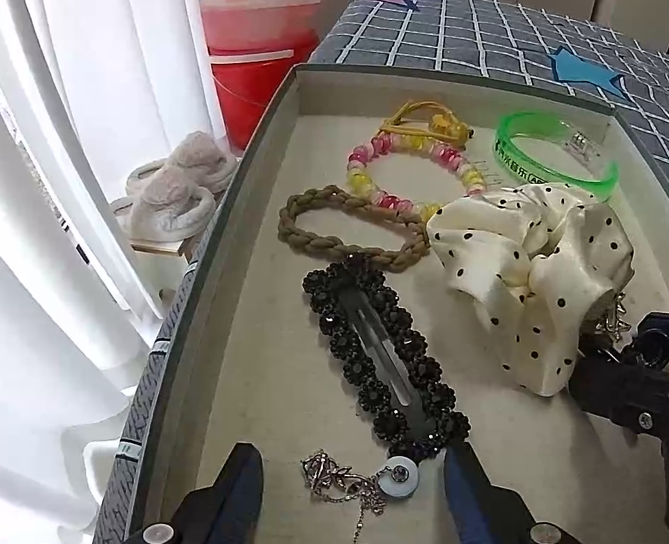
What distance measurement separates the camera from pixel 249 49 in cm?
97.5

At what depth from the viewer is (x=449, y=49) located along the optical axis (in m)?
0.356

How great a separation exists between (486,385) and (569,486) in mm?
47

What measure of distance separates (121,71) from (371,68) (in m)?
0.662

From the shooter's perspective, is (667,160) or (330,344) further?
(667,160)

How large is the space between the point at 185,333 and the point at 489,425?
0.102m

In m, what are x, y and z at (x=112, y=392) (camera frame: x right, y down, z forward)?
(-0.374, 0.186, 0.616)

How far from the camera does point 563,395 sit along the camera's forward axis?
0.433ft

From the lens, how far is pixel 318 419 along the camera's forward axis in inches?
5.22

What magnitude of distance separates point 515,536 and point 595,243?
98 millimetres

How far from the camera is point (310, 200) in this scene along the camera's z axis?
0.640ft

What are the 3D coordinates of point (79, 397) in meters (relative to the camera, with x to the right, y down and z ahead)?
(-0.405, 0.179, 0.559)

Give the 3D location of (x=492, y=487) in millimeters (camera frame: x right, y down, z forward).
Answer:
(38, 50, 86)

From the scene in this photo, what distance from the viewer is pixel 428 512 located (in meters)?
0.110

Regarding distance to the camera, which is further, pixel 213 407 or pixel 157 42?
pixel 157 42

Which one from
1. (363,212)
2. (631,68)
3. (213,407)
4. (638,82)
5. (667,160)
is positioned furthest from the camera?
(631,68)

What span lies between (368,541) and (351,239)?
4.78 inches

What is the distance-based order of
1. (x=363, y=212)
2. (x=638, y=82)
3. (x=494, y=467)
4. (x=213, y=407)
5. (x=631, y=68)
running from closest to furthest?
(x=494, y=467) < (x=213, y=407) < (x=363, y=212) < (x=638, y=82) < (x=631, y=68)

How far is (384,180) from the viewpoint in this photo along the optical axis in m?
0.209

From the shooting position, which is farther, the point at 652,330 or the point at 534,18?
the point at 534,18

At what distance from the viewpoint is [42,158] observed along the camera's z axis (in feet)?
1.623

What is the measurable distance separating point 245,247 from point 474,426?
0.373 feet

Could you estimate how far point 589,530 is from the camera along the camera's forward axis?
0.100 metres
